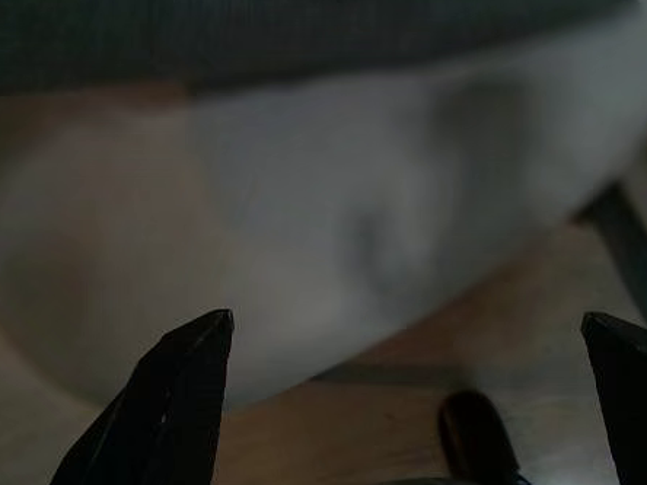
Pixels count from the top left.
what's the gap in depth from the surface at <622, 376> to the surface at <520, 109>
From the camera, the surface at <520, 109> is more distant than the surface at <622, 376> by 0.158 m.
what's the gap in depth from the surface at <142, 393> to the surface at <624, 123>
From the camera, the surface at <624, 123> is more distant than the surface at <142, 393> by 0.162 m.
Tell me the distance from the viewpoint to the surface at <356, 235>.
The surface at <356, 235> is at a depth of 0.267 m.
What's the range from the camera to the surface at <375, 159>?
The surface at <375, 159> has a depth from the camera of 0.263 m.
